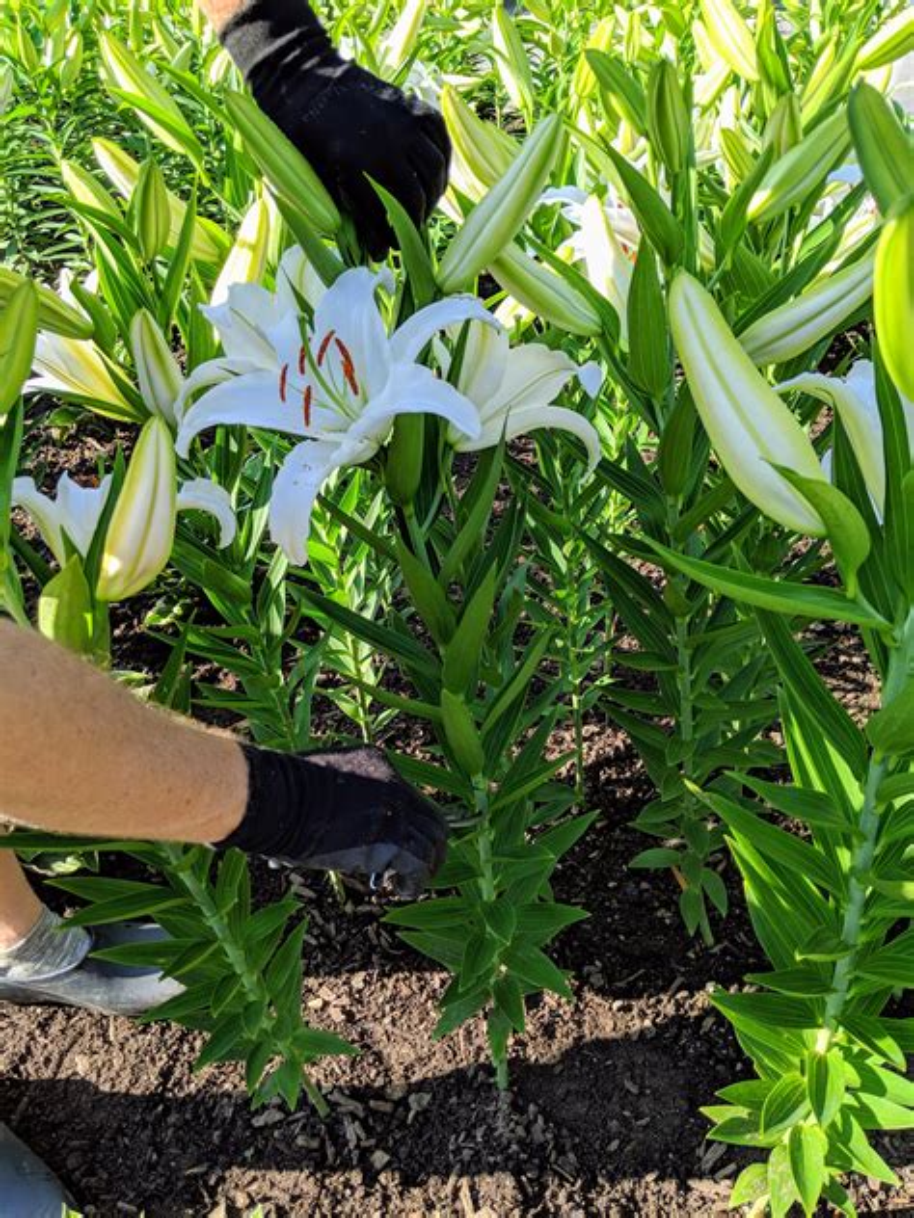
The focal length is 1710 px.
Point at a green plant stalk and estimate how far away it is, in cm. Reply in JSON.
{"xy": [862, 860], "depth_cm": 96.8}
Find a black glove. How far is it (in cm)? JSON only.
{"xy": [340, 816], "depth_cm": 103.9}
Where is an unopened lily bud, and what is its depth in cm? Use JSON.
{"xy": [741, 409], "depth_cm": 82.5}
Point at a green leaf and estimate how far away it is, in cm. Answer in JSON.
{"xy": [772, 592], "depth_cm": 81.5}
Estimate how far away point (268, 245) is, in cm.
110.6
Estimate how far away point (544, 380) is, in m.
0.995
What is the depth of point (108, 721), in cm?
87.5
